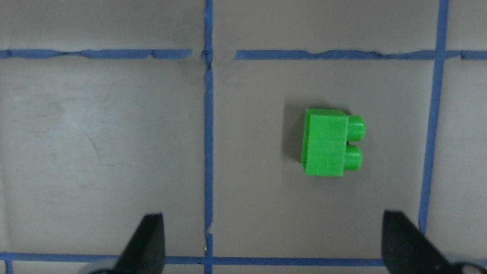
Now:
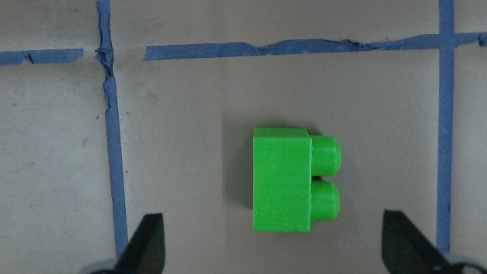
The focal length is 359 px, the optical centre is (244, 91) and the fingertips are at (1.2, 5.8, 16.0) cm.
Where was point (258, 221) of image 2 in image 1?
[309, 168]
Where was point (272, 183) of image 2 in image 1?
[319, 144]
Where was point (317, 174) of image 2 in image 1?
[349, 140]
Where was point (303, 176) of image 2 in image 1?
[341, 141]
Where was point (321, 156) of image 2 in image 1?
[353, 128]
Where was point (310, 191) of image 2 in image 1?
[344, 150]
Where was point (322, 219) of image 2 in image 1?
[350, 169]
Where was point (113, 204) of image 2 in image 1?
[204, 156]
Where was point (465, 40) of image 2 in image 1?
[452, 55]
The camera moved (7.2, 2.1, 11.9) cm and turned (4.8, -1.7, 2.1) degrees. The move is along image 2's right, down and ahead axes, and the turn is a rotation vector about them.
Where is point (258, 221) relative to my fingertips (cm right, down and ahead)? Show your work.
Match in image 1: (309, 168)
Lens distortion: small
With the camera's turn undone = (309, 168) rotated by (-4.8, 1.7, -2.1) degrees = (325, 198)
Parallax in x = 325 - 258 = 67 px
Pixels from centre = 325 - 244 = 81 px
Depth = (focal length · move right - pixels from centre · move ahead) / parallax = (359 · 7.2 - 81 · 11.9) / 67 = (2584.8 - 963.9) / 67 = 1620.9 / 67 = 24.2 cm
Right of the camera = (x - centre x) · depth / focal length = (258 - 244) · 24.2 / 359 = 0.9 cm
Down from the camera = (y - centre y) · depth / focal length = (221 - 91) · 24.2 / 359 = 8.8 cm
From the fingertips = (right, down, depth) - fingertips = (0.9, 8.8, 24.2) - (1.2, 5.8, 16.0) = (-0.3, 3.0, 8.2) cm
Is that point where the fingertips would close? no
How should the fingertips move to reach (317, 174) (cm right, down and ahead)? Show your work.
Match in image 1: (349, 140)
Lens distortion: small
With the camera's turn undone = (349, 140) rotated by (-4.8, 1.7, -2.1) degrees = (365, 167)
Parallax in x = 365 - 317 = 48 px
Pixels from centre = 365 - 244 = 121 px
Depth = (focal length · move right - pixels from centre · move ahead) / parallax = (359 · 7.2 - 121 · 11.9) / 48 = (2584.8 - 1439.9) / 48 = 1144.9 / 48 = 23.9 cm
Right of the camera = (x - centre x) · depth / focal length = (317 - 244) · 23.9 / 359 = 4.9 cm
Down from the camera = (y - centre y) · depth / focal length = (174 - 91) · 23.9 / 359 = 5.5 cm
From the fingertips = (right, down, depth) - fingertips = (4.9, 5.5, 23.9) - (1.2, 5.8, 16.0) = (3.7, -0.3, 7.9) cm
Is that point where the fingertips would close? no
